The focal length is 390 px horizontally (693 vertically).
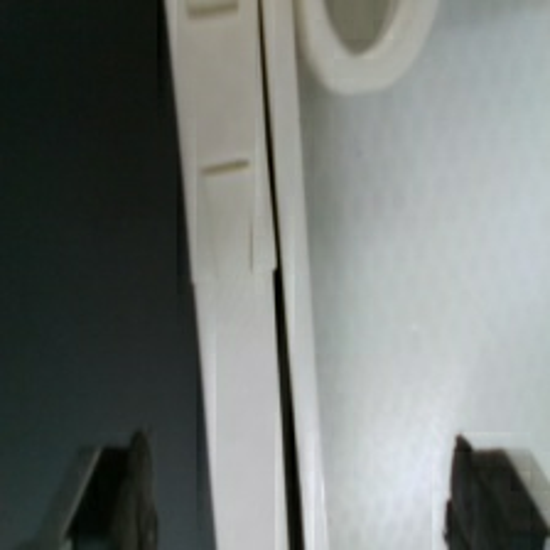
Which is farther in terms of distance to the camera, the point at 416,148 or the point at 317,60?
the point at 416,148

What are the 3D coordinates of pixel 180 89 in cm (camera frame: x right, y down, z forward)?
(-2.5, -2.6, 9.9)

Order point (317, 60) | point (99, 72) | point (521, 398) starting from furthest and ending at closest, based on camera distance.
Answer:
point (521, 398)
point (99, 72)
point (317, 60)

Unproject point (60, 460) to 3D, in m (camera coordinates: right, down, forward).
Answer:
(-0.079, 0.038, 0.140)

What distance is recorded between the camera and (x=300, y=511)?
12.0 centimetres

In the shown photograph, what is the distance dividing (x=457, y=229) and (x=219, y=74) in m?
0.09

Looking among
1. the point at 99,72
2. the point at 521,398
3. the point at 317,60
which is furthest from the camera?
the point at 521,398

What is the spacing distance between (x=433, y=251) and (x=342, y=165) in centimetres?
3.7

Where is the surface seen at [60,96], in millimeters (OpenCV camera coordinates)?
(-69, -31, 123)

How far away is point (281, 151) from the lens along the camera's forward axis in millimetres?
104

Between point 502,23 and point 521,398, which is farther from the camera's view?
point 521,398

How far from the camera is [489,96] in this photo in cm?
12.8

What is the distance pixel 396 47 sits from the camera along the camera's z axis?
0.331 feet

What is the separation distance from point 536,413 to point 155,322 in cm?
14.2

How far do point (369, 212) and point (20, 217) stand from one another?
11.5 cm

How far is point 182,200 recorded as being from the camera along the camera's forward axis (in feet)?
0.42

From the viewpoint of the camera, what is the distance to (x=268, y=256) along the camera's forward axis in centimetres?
10.7

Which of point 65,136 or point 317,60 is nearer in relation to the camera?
point 317,60

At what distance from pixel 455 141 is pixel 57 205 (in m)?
0.13

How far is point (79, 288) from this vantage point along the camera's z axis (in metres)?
0.13

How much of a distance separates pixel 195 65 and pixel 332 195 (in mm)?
53

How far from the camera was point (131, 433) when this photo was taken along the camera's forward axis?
0.458 ft

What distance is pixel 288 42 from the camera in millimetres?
100
